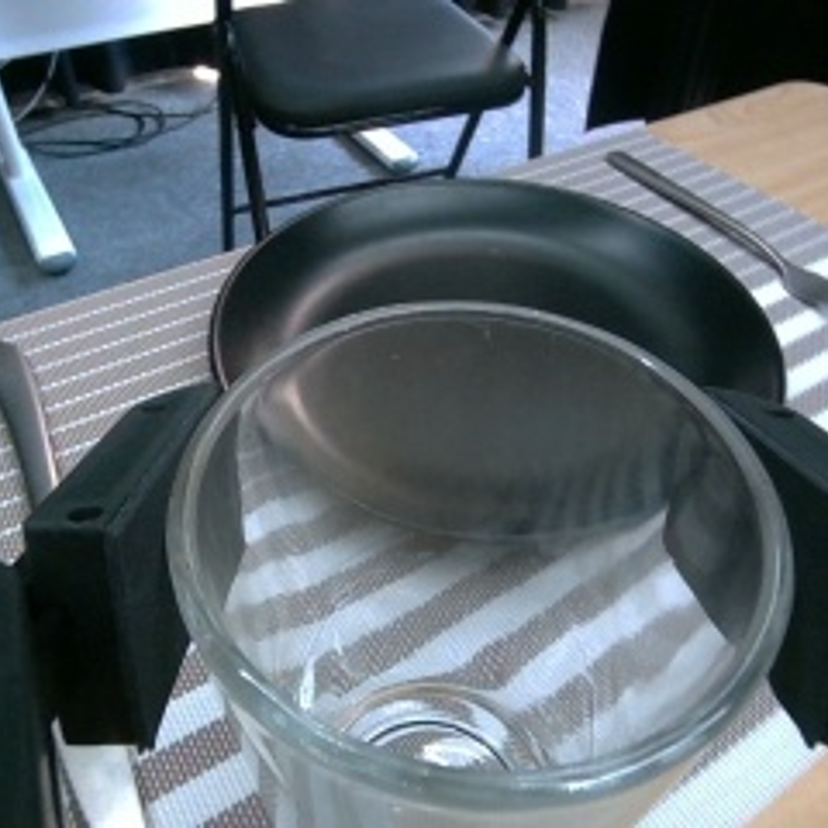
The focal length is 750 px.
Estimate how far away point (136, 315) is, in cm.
32.9
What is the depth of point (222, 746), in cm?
20.0
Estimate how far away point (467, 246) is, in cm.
34.1
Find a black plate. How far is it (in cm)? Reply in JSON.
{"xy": [512, 243], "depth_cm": 34.1}
